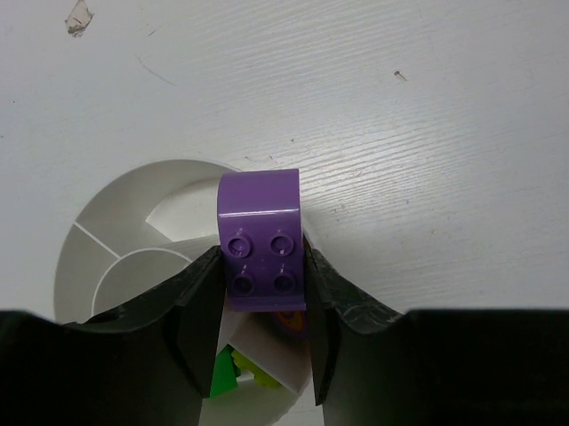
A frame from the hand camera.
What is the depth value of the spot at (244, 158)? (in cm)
26.8 cm.
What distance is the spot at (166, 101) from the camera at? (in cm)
27.8 cm.
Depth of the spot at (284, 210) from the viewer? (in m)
0.130 m.
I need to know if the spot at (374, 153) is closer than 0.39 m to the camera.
Yes.
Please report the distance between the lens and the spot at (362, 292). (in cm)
9.5 cm.
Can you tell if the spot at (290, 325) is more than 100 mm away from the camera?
Yes.
